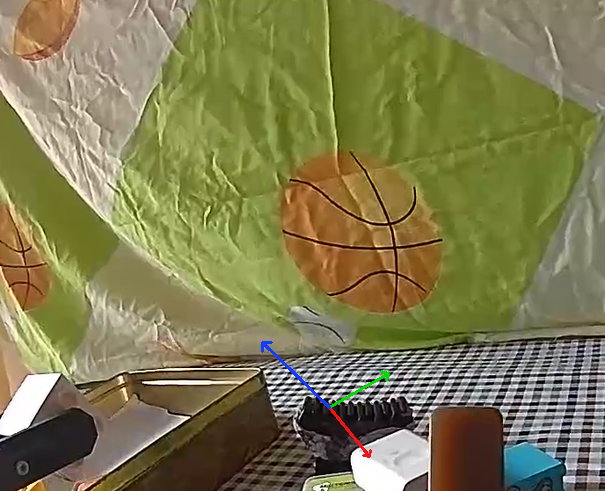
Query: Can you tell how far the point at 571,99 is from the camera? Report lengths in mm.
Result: 417 mm.
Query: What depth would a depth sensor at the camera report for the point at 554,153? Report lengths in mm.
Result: 429 mm.
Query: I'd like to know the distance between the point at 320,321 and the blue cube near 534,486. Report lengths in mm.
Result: 354 mm.
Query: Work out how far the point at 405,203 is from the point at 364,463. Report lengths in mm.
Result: 294 mm.
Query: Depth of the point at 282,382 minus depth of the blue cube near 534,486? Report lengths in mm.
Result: 308 mm.
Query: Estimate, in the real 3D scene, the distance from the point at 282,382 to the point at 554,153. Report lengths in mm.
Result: 329 mm.
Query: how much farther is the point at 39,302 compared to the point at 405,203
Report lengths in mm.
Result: 213 mm.
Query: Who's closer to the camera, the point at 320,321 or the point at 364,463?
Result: The point at 364,463.
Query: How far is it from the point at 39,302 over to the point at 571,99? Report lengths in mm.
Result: 684 mm.
